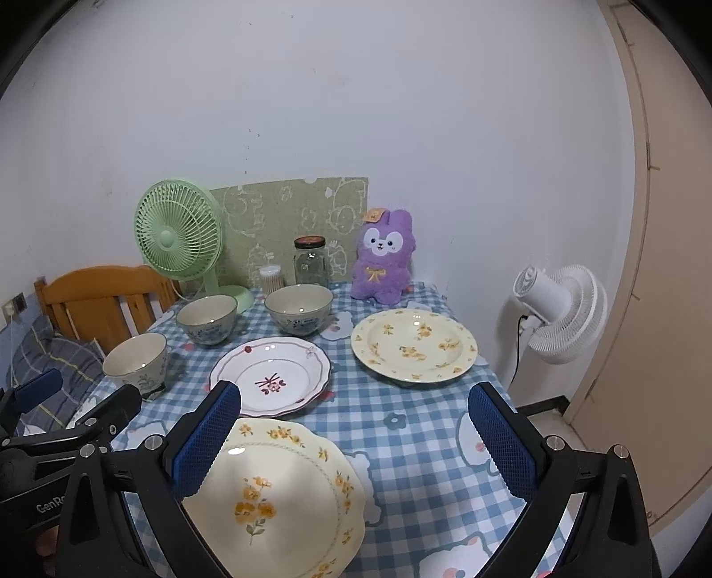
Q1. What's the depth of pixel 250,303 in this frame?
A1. About 62.4 cm from the camera.

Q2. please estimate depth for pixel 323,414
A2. Pixel 323,414 sits about 33.4 cm away.

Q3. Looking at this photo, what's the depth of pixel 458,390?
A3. 36.0 cm, roughly.

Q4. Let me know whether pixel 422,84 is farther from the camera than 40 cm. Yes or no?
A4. yes

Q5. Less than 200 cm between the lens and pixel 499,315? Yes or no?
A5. yes

